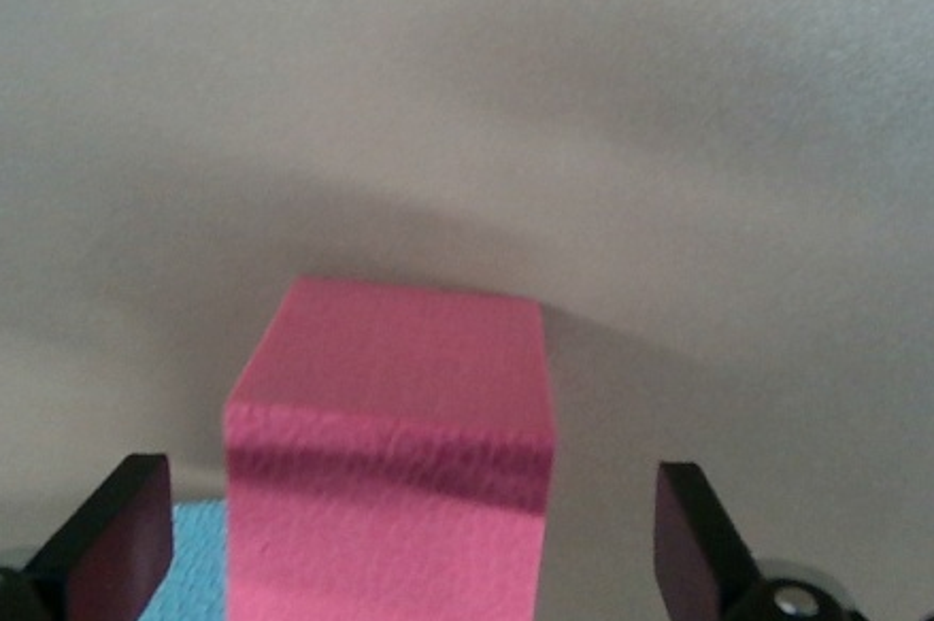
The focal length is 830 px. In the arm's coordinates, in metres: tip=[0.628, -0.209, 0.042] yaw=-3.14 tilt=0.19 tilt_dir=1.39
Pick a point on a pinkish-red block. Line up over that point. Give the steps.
Pinkish-red block: pixel (392, 492)
Where the gripper would land: (414, 503)
Gap right in the image ≈ -0.003 m
Gap up in the image ≈ 0.012 m
Image right, in the arm's axes = (cos(yaw), sin(yaw)) = (cos(-3.14), sin(-3.14)) = (-1.000, -0.002)
Image up, in the arm's axes = (-sin(yaw), cos(yaw)) = (0.002, -1.000)
Move = gap right × image right + gap up × image up = -0.003 × (-1.000, -0.002) + 0.012 × (0.002, -1.000) = (0.003, -0.012) m
New position = tip + move = (0.628, -0.209) + (0.003, -0.012) = (0.631, -0.221) m
Distance to move = √(0.003² + (-0.012)²) = 0.012 m
Lined up before the move (within 0.02 m)? 0.012 < 0.02, so yes
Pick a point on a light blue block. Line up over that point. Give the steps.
Light blue block: pixel (173, 609)
Where the gripper would land: (414, 503)
Gap right in the image ≈ -0.057 m
Gap up in the image ≈ -0.036 m
Image right, in the arm's axes = (cos(yaw), sin(yaw)) = (cos(-3.14), sin(-3.14)) = (-1.000, -0.002)
Image up, in the arm's axes = (-sin(yaw), cos(yaw)) = (0.002, -1.000)
Move = gap right × image right + gap up × image up = -0.057 × (-1.000, -0.002) + (-0.036) × (0.002, -1.000) = (0.057, 0.036) m
New position = tip + move = (0.628, -0.209) + (0.057, 0.036) = (0.685, -0.173) m
Distance to move = √(0.057² + 0.036²) = 0.067 m
Lined up before the move (within 0.02 m)? 0.067 ≥ 0.02, so no
